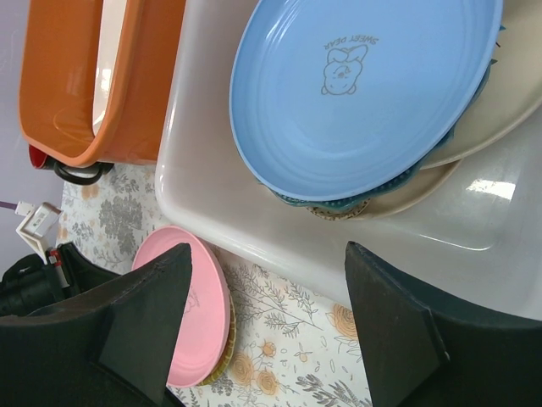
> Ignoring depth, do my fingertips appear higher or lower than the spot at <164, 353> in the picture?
higher
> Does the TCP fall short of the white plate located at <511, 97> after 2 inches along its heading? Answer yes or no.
yes
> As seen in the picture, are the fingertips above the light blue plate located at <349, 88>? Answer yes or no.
no
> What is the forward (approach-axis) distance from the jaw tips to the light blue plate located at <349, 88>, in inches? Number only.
5.2
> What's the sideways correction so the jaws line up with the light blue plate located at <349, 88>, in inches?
2.2 right
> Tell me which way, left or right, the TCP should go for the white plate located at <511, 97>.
right
